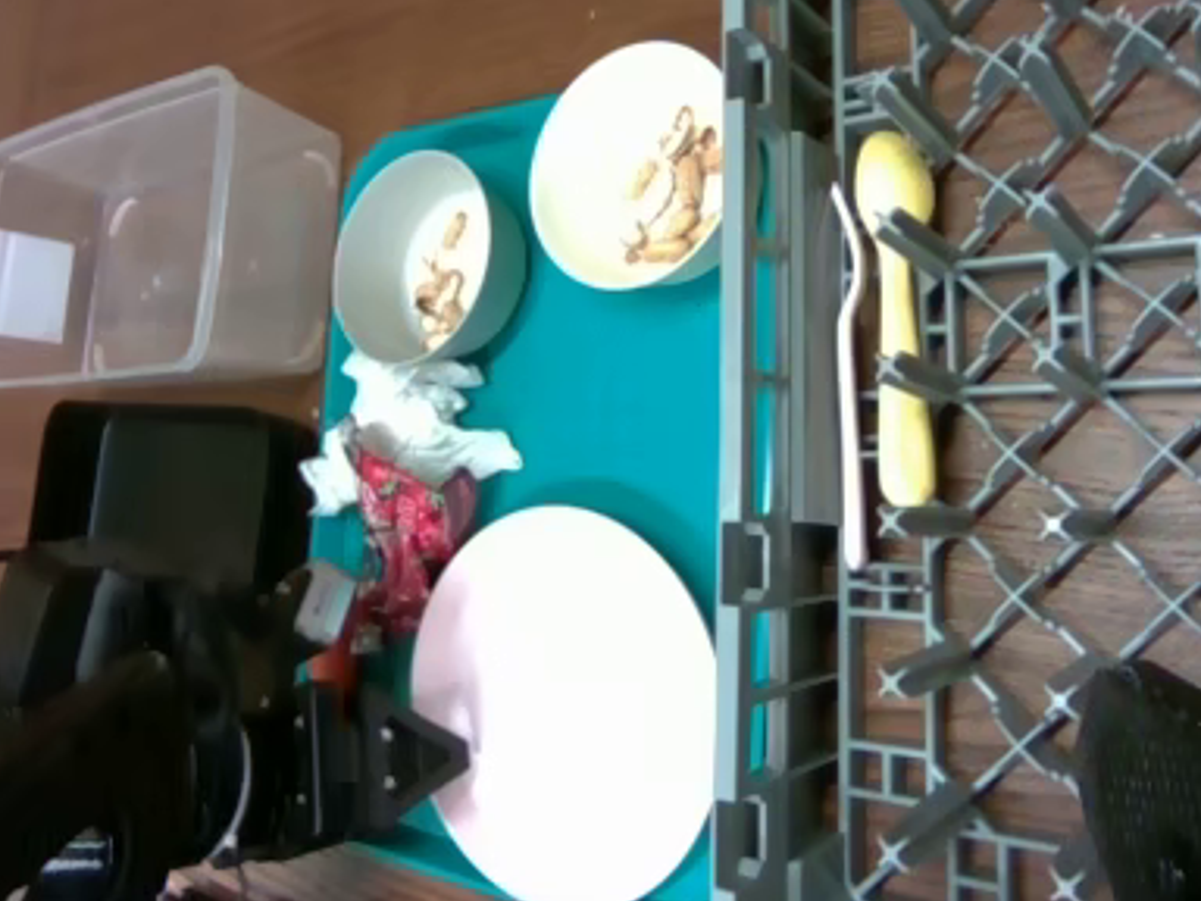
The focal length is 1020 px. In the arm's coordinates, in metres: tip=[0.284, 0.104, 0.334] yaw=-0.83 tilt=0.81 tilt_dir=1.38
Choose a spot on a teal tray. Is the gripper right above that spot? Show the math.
Teal tray: at (605, 408)
Going straight down, the gripper lands at: (1118, 579)
Gap right in the picture ≈ -0.237 m
Gap up in the picture ≈ 0.079 m
Picture right, in the arm's axes = (cos(yaw), sin(yaw)) = (cos(-0.83), sin(-0.83)) = (0.675, -0.738)
Picture up, in the arm's axes = (-sin(yaw), cos(yaw)) = (0.738, 0.675)
Move = gap right * picture right + gap up * picture up = -0.237 * (0.675, -0.738) + 0.079 * (0.738, 0.675) = (-0.102, 0.228) m
New position = tip + move = (0.284, 0.104) + (-0.102, 0.228) = (0.182, 0.332) m
Length of the move = sqrt((-0.102)^2 + 0.228^2) = 0.250 m
Lined up (within 0.02 m)? 0.250 >= 0.02, so no
